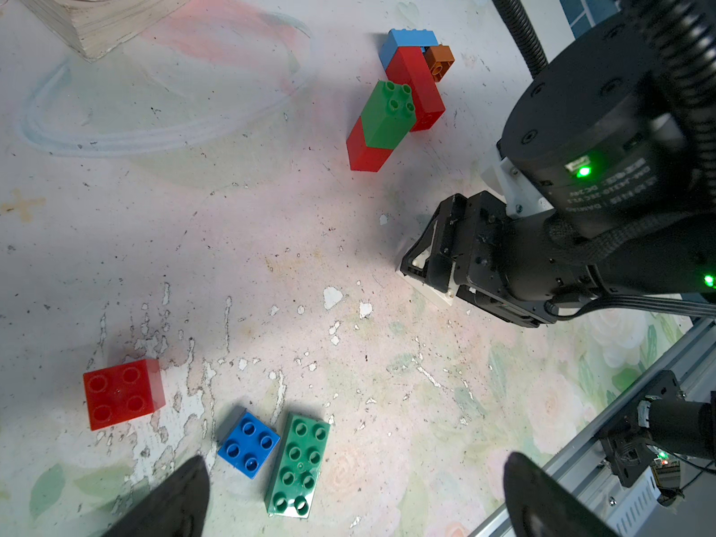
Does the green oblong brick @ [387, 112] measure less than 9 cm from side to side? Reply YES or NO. YES.
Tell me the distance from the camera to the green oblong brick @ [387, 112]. About 25.3 cm.
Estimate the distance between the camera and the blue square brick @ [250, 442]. About 21.7 cm.
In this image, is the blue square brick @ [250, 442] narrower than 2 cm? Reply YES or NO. NO.
